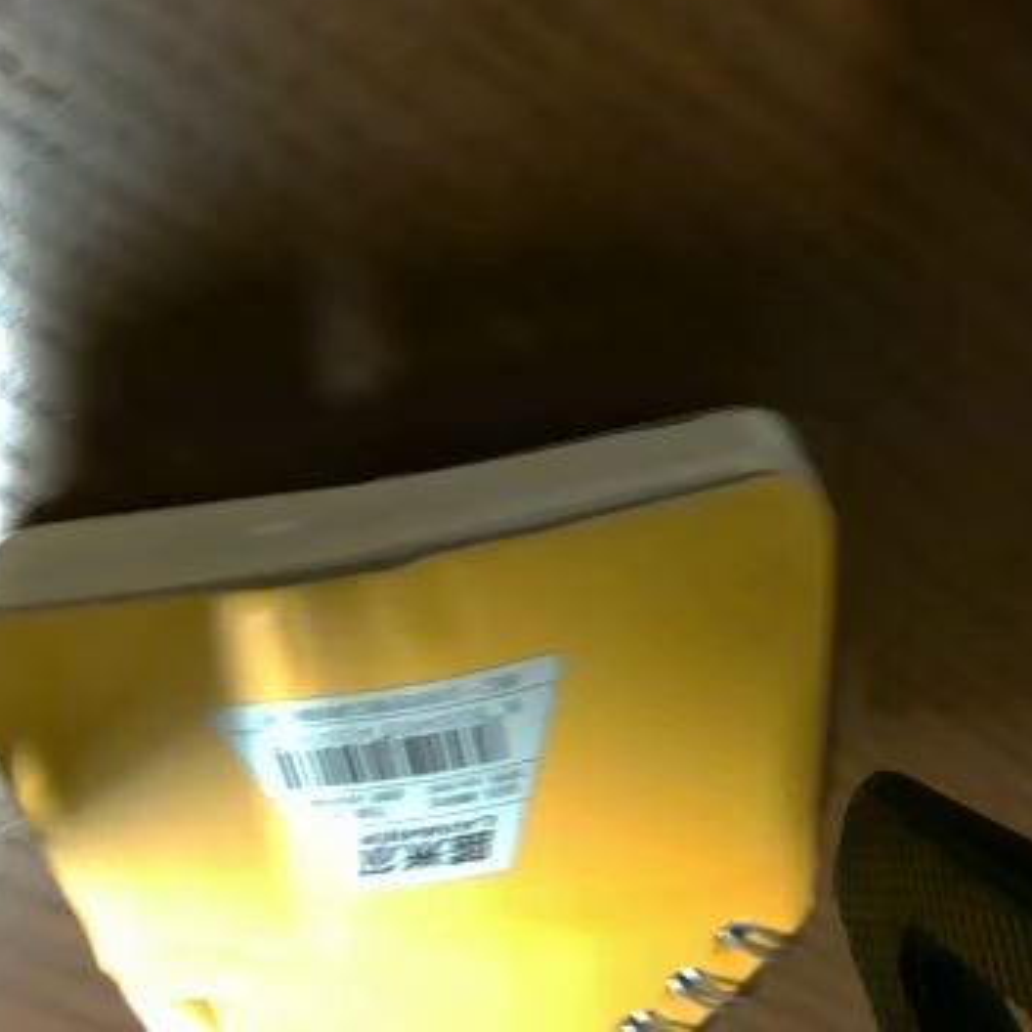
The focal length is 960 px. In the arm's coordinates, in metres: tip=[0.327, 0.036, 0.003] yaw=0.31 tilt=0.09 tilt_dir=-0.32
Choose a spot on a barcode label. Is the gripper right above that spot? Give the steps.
Barcode label: at (467, 749)
Spot straight below the gripper: (393, 849)
Gap right in the image ≈ 0.006 m
Gap up in the image ≈ 0.016 m
Image right, in the arm's axes = (cos(yaw), sin(yaw)) = (cos(0.31), sin(0.31)) = (0.952, 0.305)
Image up, in the arm's axes = (-sin(yaw), cos(yaw)) = (-0.305, 0.952)
Move = gap right · image right + gap up · image up = 0.006 · (0.952, 0.305) + 0.016 · (-0.305, 0.952) = (0.001, 0.017) m
New position = tip + move = (0.327, 0.036) + (0.001, 0.017) = (0.328, 0.053) m
Distance to move = √(0.001² + 0.017²) = 0.017 m
Lined up (within 0.02 m)? 0.017 < 0.02, so yes
